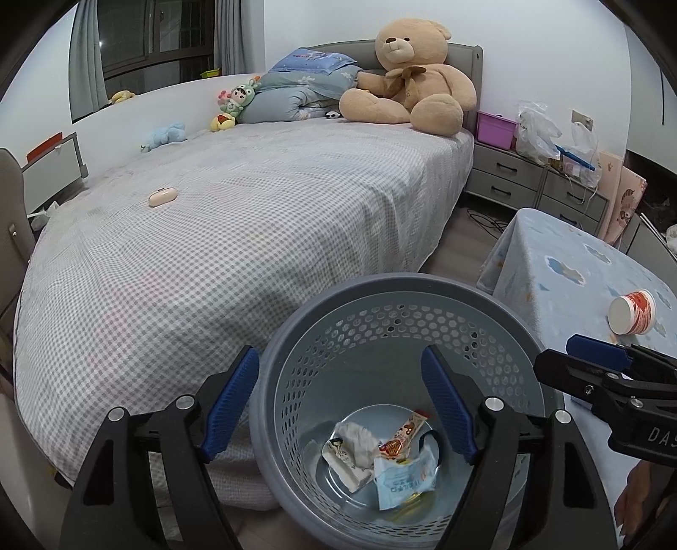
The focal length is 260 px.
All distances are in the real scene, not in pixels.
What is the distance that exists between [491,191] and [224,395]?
1.651 meters

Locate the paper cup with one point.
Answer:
(633, 311)

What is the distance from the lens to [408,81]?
1037mm

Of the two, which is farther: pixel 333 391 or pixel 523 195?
pixel 523 195

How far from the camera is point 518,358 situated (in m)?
0.213

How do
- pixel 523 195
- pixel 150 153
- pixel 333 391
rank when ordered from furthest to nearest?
pixel 523 195
pixel 150 153
pixel 333 391

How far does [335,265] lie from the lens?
318mm

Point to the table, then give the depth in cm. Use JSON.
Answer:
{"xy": [550, 271], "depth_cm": 30.9}

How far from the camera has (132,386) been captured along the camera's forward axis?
0.456 feet

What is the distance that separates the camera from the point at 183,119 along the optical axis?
113.4 cm

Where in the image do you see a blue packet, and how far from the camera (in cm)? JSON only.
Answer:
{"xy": [402, 478], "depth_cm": 27.6}

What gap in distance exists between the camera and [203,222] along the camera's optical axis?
0.259m

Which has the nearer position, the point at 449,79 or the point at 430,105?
the point at 430,105

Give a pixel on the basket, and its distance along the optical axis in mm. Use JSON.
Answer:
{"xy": [381, 292], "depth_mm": 273}

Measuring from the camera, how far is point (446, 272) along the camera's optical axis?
3.226ft

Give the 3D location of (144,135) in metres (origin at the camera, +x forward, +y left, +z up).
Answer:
(0.971, 1.123, 0.881)

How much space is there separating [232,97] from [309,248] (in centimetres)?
151.6

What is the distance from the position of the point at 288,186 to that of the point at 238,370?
289 millimetres

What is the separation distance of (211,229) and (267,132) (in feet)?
2.523

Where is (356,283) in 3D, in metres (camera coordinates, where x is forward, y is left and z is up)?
(0.259, -0.017, 0.005)

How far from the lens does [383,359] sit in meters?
0.336
